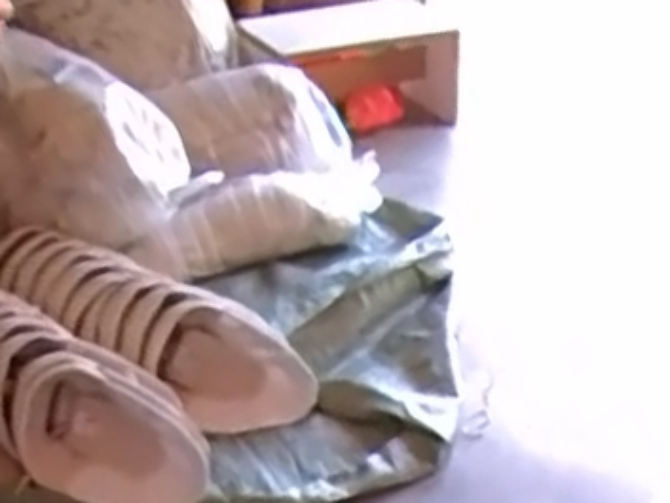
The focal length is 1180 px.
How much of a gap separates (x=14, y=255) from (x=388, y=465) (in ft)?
1.779

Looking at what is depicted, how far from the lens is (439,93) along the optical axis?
219.4 centimetres

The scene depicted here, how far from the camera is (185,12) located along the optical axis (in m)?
1.871

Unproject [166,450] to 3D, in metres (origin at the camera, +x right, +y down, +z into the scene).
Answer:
(-0.188, 0.226, 1.371)

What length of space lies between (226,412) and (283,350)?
0.350 ft

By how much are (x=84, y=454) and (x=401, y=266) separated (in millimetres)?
527

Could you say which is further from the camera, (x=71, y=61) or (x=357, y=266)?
(x=357, y=266)

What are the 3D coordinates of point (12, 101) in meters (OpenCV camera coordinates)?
(-0.406, -0.191, 1.594)

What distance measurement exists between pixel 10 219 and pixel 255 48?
1.991ft

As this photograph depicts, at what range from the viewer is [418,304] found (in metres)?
1.704

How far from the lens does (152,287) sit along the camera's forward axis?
148.0cm

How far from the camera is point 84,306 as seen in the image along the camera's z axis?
150.4cm

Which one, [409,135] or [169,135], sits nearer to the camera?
[169,135]

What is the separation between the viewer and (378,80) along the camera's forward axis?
6.971 feet

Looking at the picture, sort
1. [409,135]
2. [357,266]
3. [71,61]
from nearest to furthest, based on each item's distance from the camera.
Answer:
[71,61] → [357,266] → [409,135]

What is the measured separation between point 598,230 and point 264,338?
2.995 ft

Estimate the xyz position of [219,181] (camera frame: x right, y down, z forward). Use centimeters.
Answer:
(-15.7, -9.7, 169.4)

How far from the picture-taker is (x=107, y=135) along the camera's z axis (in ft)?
4.992

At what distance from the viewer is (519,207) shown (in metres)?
2.188

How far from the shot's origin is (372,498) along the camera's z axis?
1384mm

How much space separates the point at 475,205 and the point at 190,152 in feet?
1.845

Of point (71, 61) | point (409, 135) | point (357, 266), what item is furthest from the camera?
point (409, 135)
